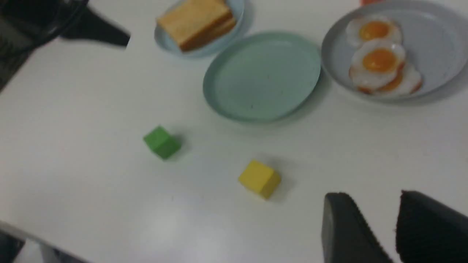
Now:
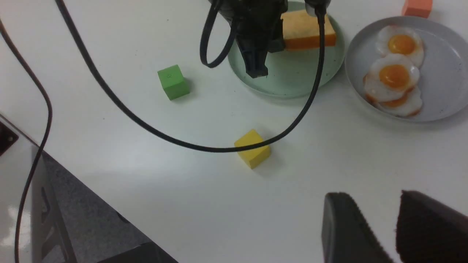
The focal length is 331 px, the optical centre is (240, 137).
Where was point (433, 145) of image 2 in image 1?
[449, 112]
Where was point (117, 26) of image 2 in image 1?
[99, 112]
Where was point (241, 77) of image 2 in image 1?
[228, 115]
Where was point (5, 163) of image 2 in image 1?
out of view
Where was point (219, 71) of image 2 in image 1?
[204, 118]
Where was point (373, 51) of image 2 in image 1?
[347, 47]
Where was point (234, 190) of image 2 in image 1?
[255, 232]
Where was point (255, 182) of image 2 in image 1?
[275, 215]
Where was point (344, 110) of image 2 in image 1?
[342, 110]
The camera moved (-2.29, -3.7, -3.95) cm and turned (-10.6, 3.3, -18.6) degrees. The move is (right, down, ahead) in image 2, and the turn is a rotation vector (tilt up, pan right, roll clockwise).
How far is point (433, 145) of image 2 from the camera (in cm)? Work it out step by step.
In image 1: (449, 112)
Lens distortion: small
Corrected for the turn = (449, 112) rotated by (10.6, -3.3, 18.6) degrees = (433, 116)
Parallax in y = 116 - 145 = -29 px
Pixels from centre = 116 - 137 = -21 px
Depth = (focal length × move down - pixels from centre × move ahead) / parallax = (331 × (-3.7) - (-21) × (-3.95)) / (-29) = (-1224.7 - 82.95) / (-29) = -1307.65 / (-29) = 45.1 cm
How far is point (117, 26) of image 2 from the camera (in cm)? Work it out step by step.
In image 1: (99, 112)
Lens distortion: small
Corrected for the turn = (99, 112) rotated by (10.6, -3.3, 18.6) degrees = (96, -3)
Parallax in y = -3 - 26 = -29 px
Pixels from centre = -3 - 137 = -140 px
Depth = (focal length × move down - pixels from centre × move ahead) / parallax = (331 × (-3.7) - (-140) × (-3.95)) / (-29) = (-1224.7 - 553) / (-29) = -1777.7 / (-29) = 61.3 cm
